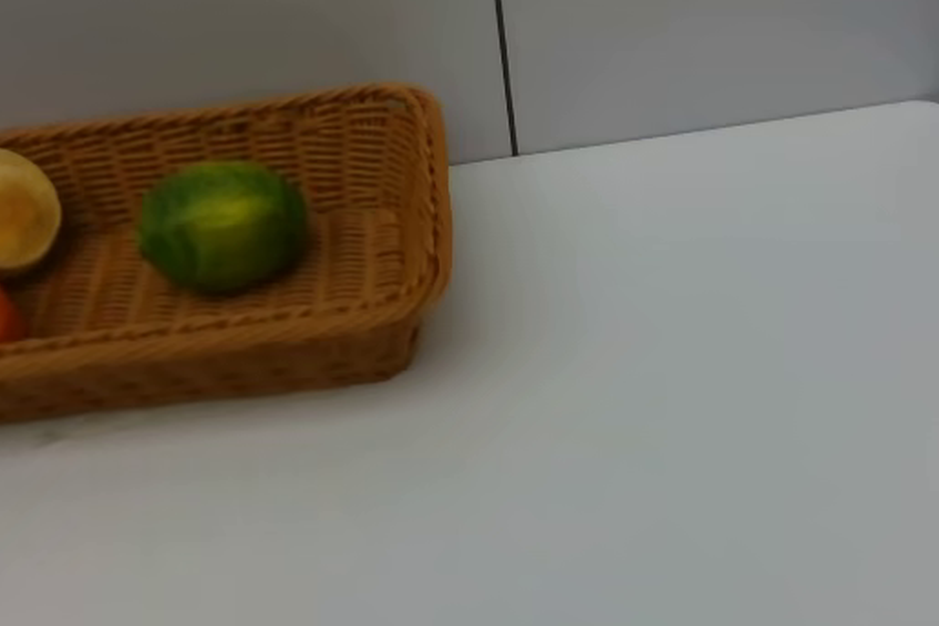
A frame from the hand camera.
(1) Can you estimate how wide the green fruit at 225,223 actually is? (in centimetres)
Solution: My estimate is 8.1 cm.
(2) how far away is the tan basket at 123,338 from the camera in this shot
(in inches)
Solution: I'd estimate 19.5 in.
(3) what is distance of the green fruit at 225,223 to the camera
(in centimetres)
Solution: Approximately 54.6 cm.
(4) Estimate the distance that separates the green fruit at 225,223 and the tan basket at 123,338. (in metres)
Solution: Roughly 0.085 m.
